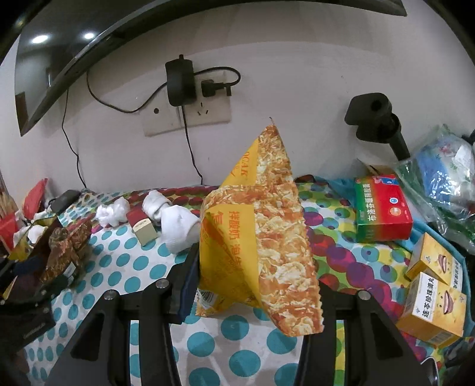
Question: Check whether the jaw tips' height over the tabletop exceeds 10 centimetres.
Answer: no

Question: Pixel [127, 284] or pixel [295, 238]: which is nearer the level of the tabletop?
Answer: pixel [127, 284]

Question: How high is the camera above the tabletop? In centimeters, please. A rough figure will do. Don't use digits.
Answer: sixteen centimetres

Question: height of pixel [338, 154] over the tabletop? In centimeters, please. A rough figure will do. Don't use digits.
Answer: five centimetres

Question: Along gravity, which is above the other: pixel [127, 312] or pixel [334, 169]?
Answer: pixel [127, 312]

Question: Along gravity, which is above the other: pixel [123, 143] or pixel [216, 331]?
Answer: pixel [123, 143]

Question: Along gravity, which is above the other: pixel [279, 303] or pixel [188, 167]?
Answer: pixel [279, 303]

